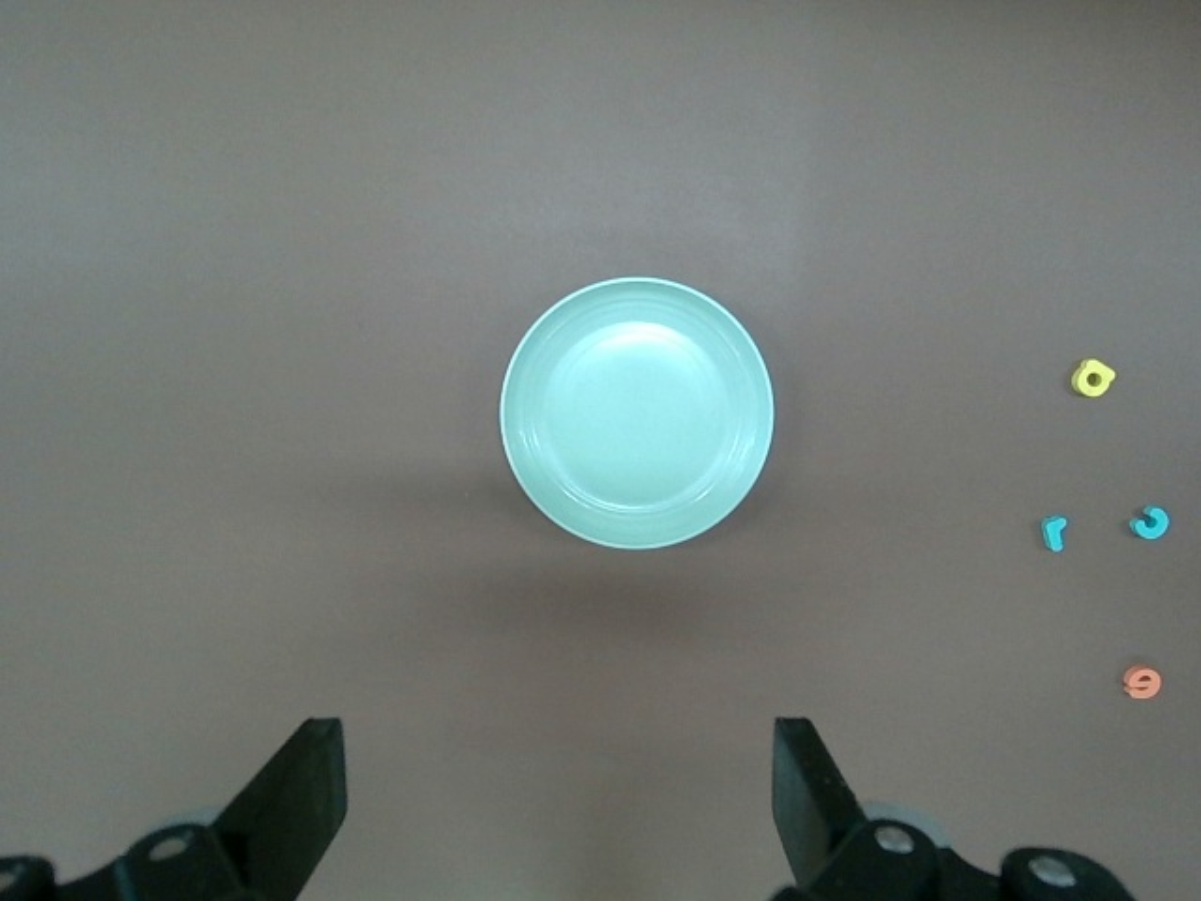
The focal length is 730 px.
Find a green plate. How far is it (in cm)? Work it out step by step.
Position in the image: (635, 395)
Edges: (501, 412), (772, 412)
Span in the image = 772 - 501 = 271 px
Physical span ≈ 19.6 cm
Distance = focal length × physical span / span in the image = 730 × 19.6 / 271 = 52.8 cm
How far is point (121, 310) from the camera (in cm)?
53.8
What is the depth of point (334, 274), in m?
0.534
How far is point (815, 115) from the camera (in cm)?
51.4
